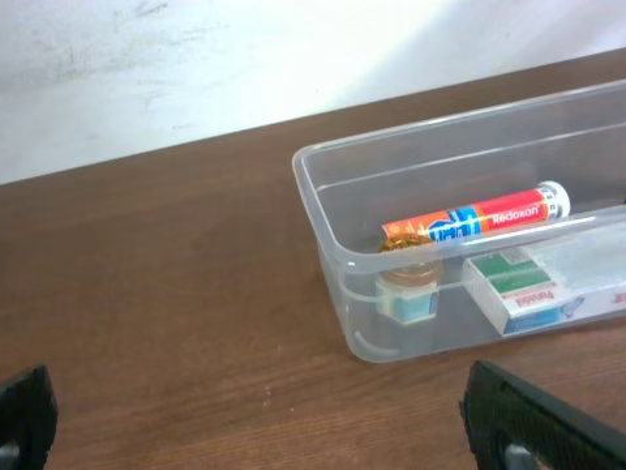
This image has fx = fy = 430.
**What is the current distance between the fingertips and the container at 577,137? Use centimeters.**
Around 35.2 cm, I'd say.

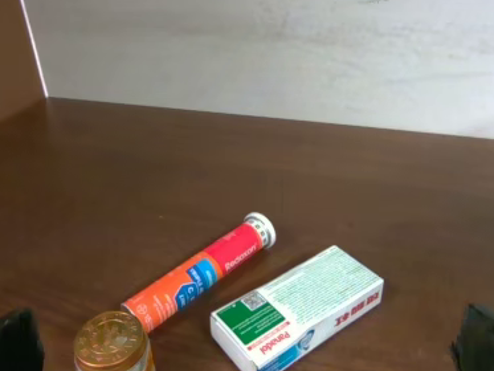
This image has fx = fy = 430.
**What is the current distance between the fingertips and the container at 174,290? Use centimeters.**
Around 22.6 cm, I'd say.

